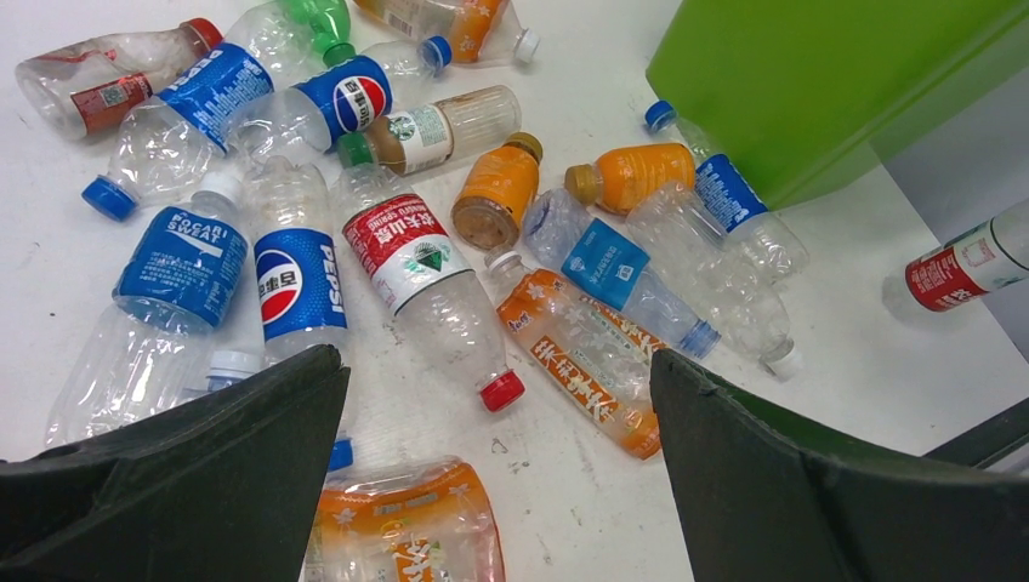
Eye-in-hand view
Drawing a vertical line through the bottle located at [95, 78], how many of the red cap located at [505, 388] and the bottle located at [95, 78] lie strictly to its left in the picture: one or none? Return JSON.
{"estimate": "none"}
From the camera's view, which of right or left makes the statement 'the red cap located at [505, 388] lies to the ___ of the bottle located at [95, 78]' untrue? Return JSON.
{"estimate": "left"}
